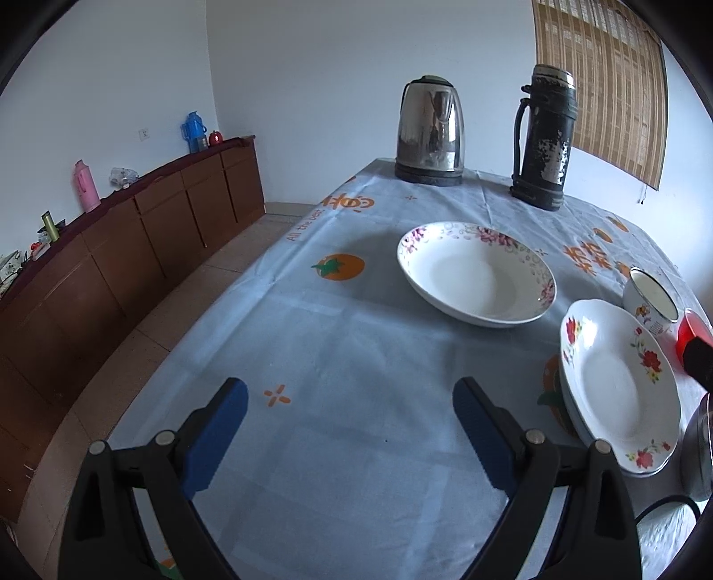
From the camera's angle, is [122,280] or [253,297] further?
[122,280]

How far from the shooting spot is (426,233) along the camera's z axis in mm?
309

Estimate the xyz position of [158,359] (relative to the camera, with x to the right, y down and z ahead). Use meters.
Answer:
(-1.050, 0.302, 1.226)

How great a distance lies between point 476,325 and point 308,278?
17.8 centimetres

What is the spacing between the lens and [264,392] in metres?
0.189

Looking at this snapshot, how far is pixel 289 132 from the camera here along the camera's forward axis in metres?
1.825

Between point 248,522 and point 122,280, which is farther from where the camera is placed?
point 122,280

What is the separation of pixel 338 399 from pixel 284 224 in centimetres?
228.2

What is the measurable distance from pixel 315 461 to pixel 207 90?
2.853m

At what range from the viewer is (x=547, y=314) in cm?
23.1

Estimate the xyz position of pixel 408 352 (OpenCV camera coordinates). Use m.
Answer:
(0.048, 0.038, 0.212)

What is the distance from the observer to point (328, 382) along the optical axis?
195 mm

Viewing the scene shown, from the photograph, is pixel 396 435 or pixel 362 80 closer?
pixel 396 435

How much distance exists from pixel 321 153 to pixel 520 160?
1.755 m

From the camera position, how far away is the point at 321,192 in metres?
2.113

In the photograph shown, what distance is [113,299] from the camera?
1204mm

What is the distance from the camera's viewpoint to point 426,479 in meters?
0.138
